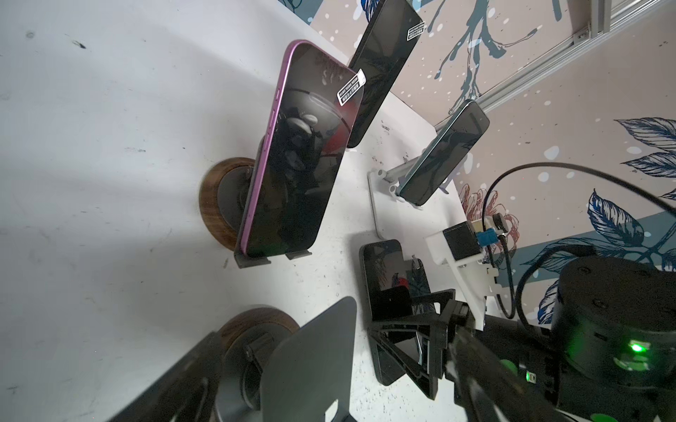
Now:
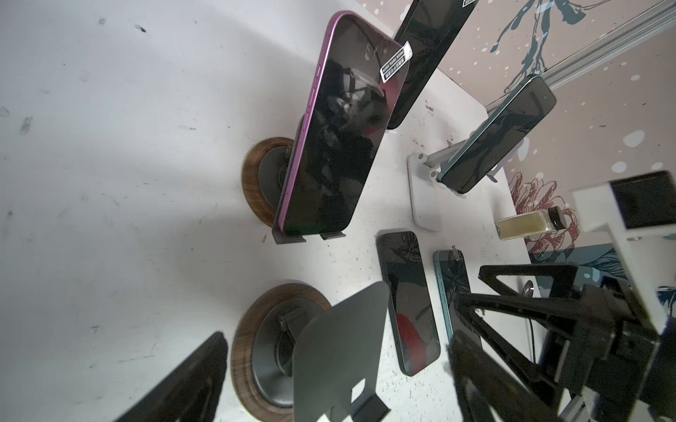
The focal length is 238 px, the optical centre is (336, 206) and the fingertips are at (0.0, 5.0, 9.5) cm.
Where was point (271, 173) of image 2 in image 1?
[232, 194]
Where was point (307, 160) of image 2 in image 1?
[269, 180]
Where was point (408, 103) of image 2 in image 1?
[366, 123]
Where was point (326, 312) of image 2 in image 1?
[295, 334]
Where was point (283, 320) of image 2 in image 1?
[249, 349]
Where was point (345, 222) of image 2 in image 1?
[311, 239]
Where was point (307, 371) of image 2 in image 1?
[277, 399]
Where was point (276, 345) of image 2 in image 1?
[242, 378]
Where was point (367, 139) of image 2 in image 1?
[328, 158]
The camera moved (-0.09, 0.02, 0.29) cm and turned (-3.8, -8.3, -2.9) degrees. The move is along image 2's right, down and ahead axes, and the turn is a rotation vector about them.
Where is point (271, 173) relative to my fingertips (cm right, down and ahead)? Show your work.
In image 1: (232, 194)
Lens distortion: small
Corrected for the turn = (232, 194) rotated by (3.8, 8.3, 2.9) degrees = (271, 175)
Shift in y = 175 − 173 = 2 px, too small to triangulate
Estimated depth ≈ 21.9 cm
Right of the camera ≈ -5.9 cm
Down from the camera ≈ -2.8 cm
From the fingertips = (right, down, depth) − fingertips = (-5.9, -2.8, 21.9) − (0.0, 5.0, 9.5) = (-5.9, -7.8, 12.4) cm
Would closing now pinch that exact spot? no
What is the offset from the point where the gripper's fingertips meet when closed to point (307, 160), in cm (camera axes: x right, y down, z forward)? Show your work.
In image 1: (269, 180)
Lens distortion: small
Corrected for the turn = (269, 180) rotated by (3.8, 8.3, 2.9) degrees = (306, 162)
Shift in y = 162 − 160 = 2 px, too small to triangulate
Estimated depth ≈ 16.4 cm
Right of the camera ≈ -2.0 cm
Down from the camera ≈ -2.9 cm
From the fingertips = (right, down, depth) − fingertips = (-2.0, -2.9, 16.4) − (0.0, 5.0, 9.5) = (-2.0, -7.9, 6.9) cm
Would closing now pinch that exact spot? no
